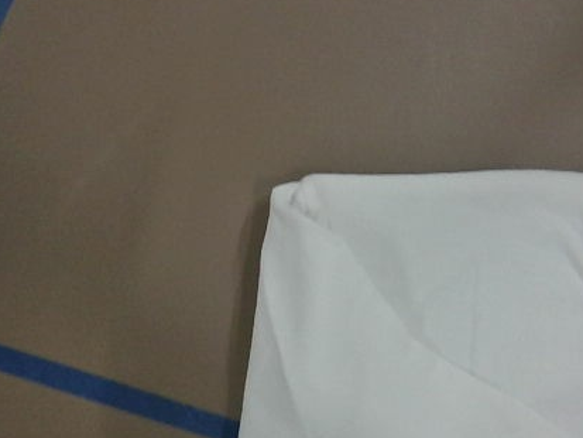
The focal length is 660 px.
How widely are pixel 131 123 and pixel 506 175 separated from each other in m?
0.182

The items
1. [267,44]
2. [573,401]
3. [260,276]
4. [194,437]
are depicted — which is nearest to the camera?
[194,437]

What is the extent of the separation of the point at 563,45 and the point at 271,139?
0.598ft

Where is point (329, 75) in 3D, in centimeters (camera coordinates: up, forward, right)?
(7.2, 33.3, 1.9)

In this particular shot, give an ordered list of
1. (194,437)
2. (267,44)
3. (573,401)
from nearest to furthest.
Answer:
(194,437)
(573,401)
(267,44)

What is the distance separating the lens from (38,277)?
263 mm

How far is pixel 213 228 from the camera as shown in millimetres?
290

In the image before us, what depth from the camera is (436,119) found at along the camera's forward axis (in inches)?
13.44

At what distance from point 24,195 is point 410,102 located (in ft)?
0.630

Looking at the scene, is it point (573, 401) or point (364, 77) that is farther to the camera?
point (364, 77)

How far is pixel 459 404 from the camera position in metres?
0.284

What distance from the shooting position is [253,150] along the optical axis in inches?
12.14

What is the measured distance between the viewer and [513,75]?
0.363 m

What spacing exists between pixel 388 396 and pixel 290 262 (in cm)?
7.0

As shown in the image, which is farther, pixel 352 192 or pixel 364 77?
pixel 364 77

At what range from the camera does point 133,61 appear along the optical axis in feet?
1.010

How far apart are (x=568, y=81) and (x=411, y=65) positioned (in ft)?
0.299

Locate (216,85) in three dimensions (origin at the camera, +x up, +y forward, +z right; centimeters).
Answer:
(6.4, 31.5, -3.6)

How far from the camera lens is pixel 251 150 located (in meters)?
0.308

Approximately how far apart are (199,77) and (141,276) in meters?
0.102

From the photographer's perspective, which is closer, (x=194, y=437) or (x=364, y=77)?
(x=194, y=437)

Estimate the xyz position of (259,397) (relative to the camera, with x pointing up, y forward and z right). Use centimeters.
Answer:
(-7.3, 26.5, -1.3)

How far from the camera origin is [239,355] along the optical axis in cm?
27.4
